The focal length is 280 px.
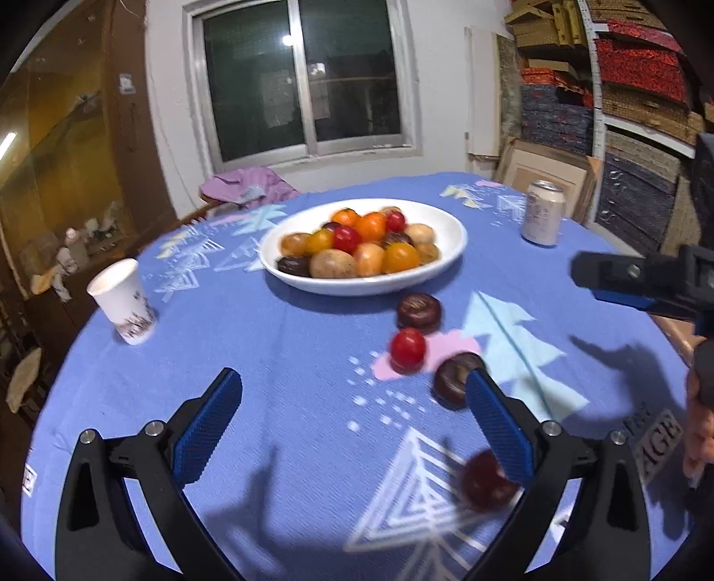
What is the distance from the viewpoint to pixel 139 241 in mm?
856

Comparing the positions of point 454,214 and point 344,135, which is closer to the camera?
point 454,214

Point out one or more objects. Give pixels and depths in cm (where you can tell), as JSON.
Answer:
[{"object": "drink can", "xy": [541, 212], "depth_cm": 30.8}, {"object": "paper cup", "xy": [122, 301], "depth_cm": 22.2}, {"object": "purple cloth", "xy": [243, 185], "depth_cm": 101.6}, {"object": "red tomato", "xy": [407, 349], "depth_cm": 18.9}, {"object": "white oval bowl", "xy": [451, 250]}]

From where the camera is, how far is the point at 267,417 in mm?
178

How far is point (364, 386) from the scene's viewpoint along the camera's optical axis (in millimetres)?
195

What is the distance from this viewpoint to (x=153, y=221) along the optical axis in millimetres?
1001

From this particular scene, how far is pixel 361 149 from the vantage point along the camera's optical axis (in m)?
1.370

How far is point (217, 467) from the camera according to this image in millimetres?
143

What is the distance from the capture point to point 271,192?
3.317ft

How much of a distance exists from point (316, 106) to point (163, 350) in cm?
143.5

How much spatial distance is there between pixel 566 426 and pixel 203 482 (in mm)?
254

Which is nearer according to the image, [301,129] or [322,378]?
[322,378]

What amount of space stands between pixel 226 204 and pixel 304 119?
61.3cm

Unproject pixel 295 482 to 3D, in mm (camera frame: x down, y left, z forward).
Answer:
(115, 35, 137)

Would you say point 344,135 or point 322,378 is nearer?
point 322,378

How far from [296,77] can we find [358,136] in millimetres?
486

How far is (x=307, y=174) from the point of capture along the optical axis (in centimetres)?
131.5

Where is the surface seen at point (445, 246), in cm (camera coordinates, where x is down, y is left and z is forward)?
(-6.1, -11.5, 32.5)
